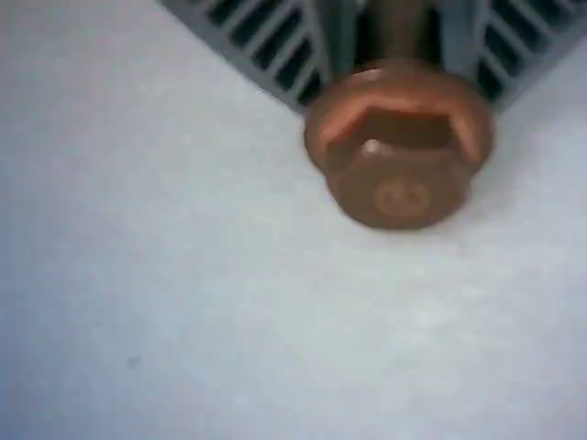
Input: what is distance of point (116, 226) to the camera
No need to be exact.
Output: It's roughly 5 inches from the lens.
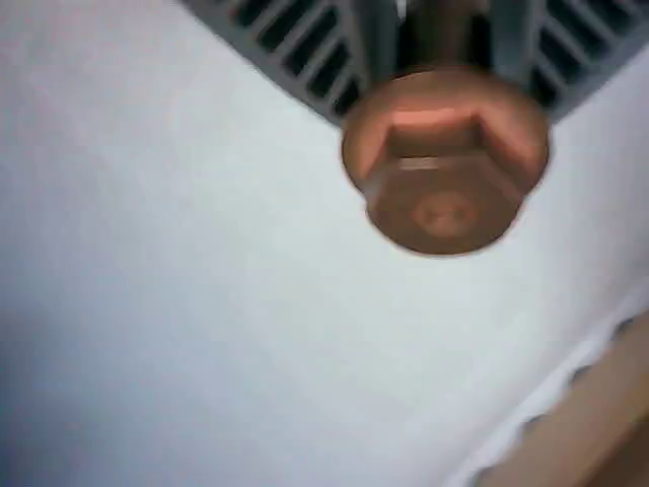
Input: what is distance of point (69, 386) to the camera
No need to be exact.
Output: It's roughly 10 inches from the lens.
